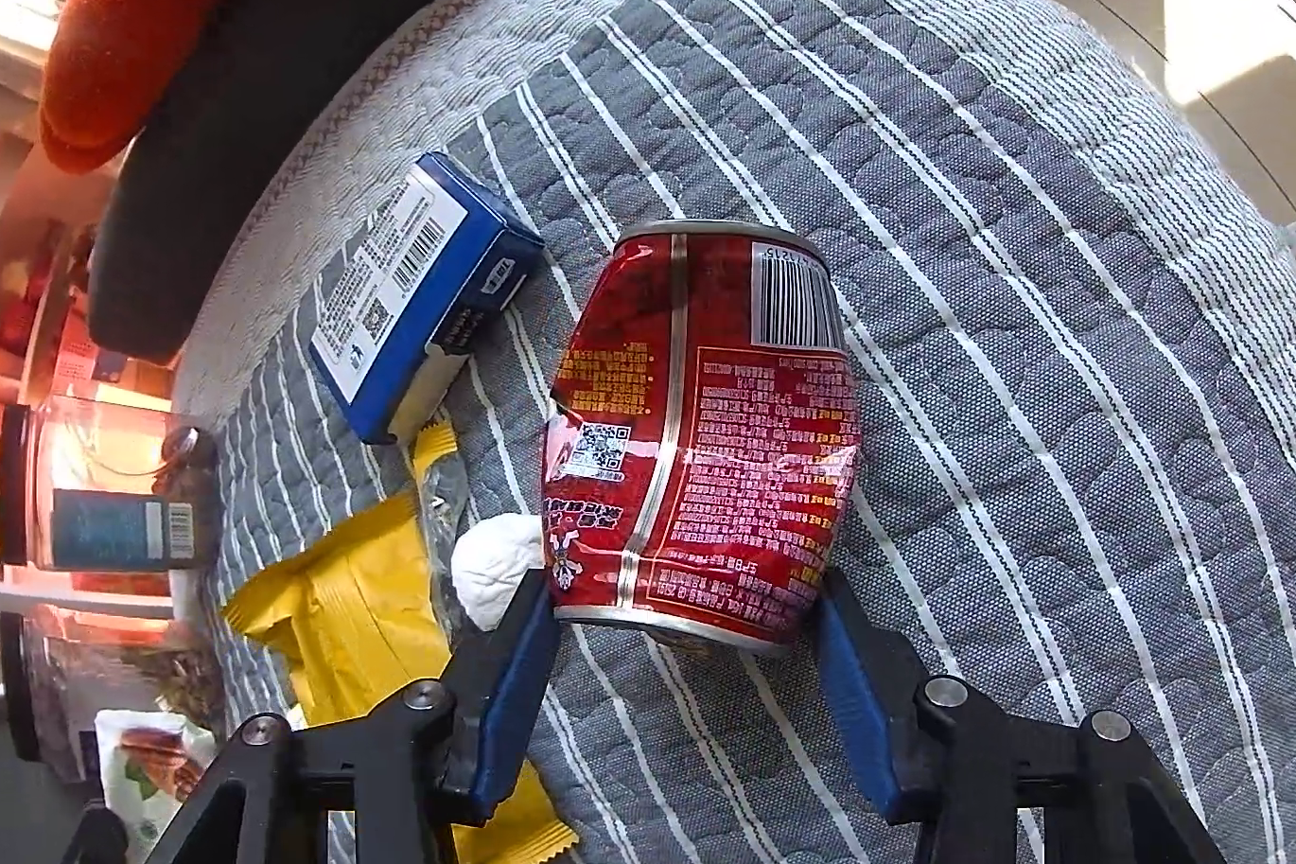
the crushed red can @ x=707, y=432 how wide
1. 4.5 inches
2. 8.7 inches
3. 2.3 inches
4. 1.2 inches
3.
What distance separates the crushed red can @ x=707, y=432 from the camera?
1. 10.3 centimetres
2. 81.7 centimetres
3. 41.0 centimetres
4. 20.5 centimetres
1.
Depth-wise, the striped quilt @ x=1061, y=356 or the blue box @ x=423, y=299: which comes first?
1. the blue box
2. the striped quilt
2.
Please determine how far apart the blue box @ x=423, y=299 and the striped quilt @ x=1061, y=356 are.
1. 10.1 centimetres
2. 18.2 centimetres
2.
